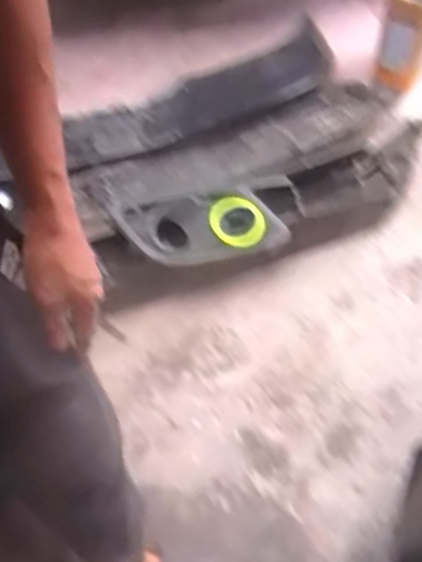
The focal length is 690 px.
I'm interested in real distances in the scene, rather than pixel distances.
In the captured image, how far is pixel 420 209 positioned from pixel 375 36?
432 mm

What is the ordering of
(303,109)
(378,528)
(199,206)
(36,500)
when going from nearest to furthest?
1. (36,500)
2. (378,528)
3. (199,206)
4. (303,109)

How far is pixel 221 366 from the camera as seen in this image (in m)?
1.31

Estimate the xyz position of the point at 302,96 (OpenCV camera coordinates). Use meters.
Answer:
(0.208, -0.419, 1.549)

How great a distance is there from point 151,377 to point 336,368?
0.35m

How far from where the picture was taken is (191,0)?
1.67 metres

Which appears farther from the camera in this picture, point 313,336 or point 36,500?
point 313,336

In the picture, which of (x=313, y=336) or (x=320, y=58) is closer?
(x=313, y=336)

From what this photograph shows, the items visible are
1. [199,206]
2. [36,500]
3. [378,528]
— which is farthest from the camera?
[199,206]

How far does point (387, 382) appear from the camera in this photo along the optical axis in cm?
128.2

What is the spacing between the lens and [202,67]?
66.45 inches

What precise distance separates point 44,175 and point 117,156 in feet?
2.86

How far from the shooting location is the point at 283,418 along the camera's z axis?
1.24 meters

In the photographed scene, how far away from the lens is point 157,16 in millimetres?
1695

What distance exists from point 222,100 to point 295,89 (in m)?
0.17

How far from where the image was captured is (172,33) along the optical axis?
170.6 cm

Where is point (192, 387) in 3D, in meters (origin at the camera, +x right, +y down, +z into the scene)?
(-0.034, 0.200, 1.298)

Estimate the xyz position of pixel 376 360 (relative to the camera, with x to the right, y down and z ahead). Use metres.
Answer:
(0.315, 0.153, 1.303)

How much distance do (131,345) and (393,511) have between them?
56.1 cm

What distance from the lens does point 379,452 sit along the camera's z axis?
122.7 cm

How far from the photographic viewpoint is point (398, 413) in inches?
49.18

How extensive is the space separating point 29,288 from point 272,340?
77.5cm

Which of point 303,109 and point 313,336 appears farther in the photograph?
point 303,109
